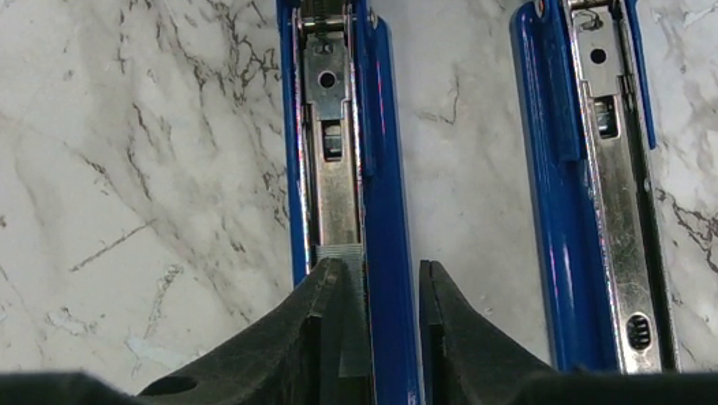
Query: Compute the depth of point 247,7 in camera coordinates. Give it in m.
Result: Somewhere near 0.182 meters.
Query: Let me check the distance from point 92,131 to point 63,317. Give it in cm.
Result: Somewhere around 5.9 centimeters.
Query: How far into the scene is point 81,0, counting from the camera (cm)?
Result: 18.8 centimeters or so.
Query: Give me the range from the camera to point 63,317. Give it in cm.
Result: 19.4 centimeters.
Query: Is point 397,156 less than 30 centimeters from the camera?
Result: Yes.
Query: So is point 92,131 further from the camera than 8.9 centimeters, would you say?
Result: Yes.
